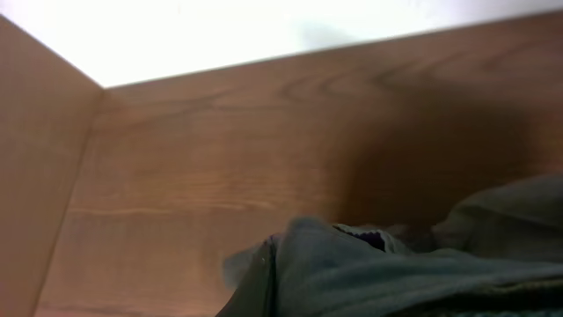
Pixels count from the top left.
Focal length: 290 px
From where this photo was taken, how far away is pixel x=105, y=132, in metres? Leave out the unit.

0.726

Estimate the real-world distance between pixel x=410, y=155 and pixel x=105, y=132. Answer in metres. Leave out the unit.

0.720

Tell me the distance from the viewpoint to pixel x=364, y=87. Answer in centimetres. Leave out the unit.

58.2

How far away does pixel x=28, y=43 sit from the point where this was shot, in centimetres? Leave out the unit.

61.1

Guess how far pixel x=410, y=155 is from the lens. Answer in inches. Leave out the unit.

20.0

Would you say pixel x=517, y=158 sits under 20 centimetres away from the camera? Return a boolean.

False

